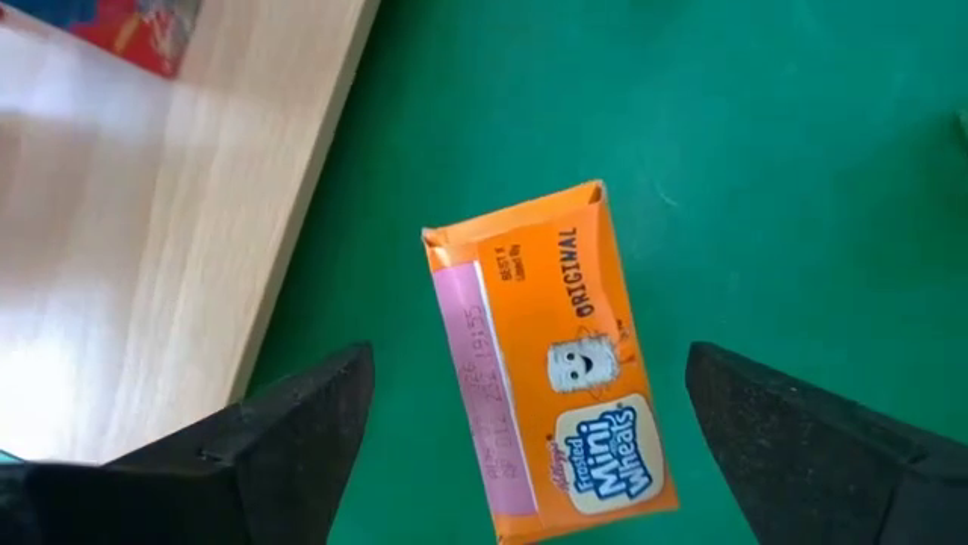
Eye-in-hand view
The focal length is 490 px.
**What planar nudge makes the fingers point straight at the orange box at (525, 265)? Give it in meters. Use signs: + is right and up.**
(-0.002, 0.022)

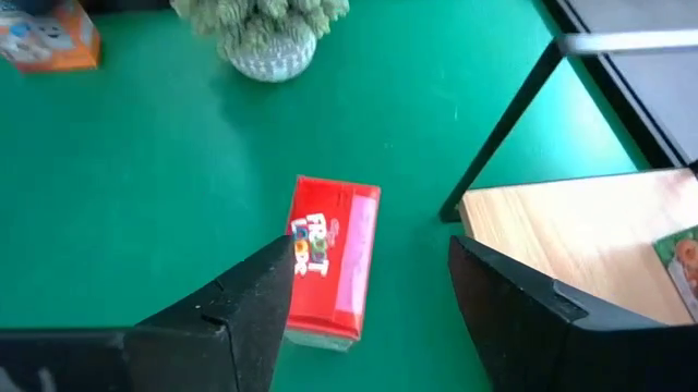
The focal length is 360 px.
**What planar nudge makes the fingers point straight at the patterned pot at (275, 64)? Give it in meters. Positive means right and up.**
(-0.077, 0.054)

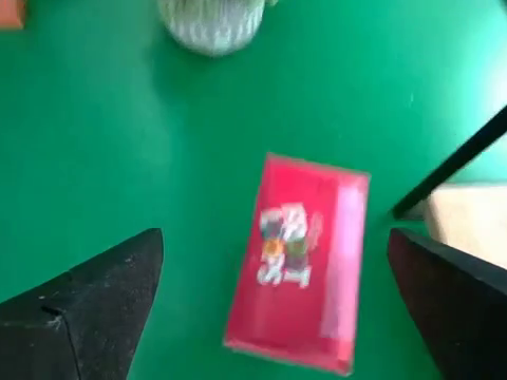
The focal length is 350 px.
**What planar nudge makes the fingers point straight at the patterned pot at (212, 25)? Give it in meters. Use signs: + is right and up.**
(-0.042, 0.082)

